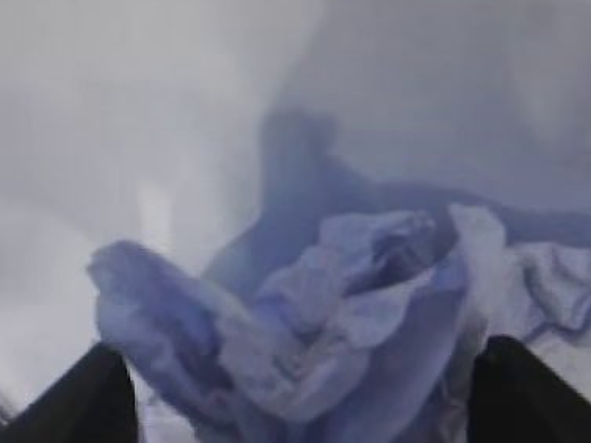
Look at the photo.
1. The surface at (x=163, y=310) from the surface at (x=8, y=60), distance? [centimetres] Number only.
7
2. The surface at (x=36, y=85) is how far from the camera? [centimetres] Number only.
14
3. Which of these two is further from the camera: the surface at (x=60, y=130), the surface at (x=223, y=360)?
surface at (x=60, y=130)
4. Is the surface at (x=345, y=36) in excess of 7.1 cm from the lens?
Yes.
